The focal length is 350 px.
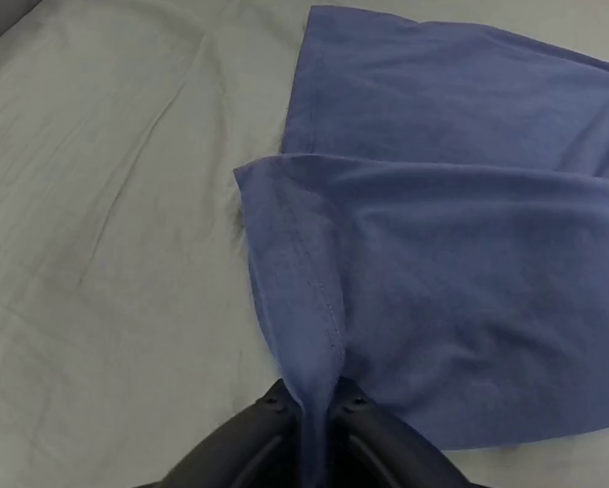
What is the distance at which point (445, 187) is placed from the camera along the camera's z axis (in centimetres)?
16.6

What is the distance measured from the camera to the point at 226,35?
0.908 feet

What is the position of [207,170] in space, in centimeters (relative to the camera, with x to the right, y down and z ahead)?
(-5.7, -4.3, 19.6)

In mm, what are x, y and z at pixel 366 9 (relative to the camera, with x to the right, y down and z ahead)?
(61, -236, 295)

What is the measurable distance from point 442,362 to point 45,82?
16.56 inches

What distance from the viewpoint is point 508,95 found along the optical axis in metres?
0.217

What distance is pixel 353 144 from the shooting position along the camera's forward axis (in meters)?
0.196

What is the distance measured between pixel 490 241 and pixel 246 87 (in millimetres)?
191

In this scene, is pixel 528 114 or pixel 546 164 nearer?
pixel 546 164

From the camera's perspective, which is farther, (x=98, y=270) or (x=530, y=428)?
(x=98, y=270)

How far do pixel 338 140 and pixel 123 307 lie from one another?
15.0 cm

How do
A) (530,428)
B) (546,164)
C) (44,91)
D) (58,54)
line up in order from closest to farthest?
1. (530,428)
2. (546,164)
3. (44,91)
4. (58,54)

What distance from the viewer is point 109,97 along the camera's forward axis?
243 mm

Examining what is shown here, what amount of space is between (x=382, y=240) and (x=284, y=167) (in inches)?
2.46

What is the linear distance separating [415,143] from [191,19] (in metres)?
0.277

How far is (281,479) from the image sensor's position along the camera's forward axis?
75 millimetres

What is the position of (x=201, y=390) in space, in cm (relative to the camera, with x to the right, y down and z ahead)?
(-4.4, 6.3, 13.7)

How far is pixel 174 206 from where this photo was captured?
18.5 cm

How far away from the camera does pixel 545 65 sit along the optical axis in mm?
237

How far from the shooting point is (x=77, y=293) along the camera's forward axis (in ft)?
0.529

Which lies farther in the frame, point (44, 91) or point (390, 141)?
point (44, 91)

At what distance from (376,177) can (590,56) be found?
0.362 metres

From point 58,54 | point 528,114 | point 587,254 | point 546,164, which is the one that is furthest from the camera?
point 58,54
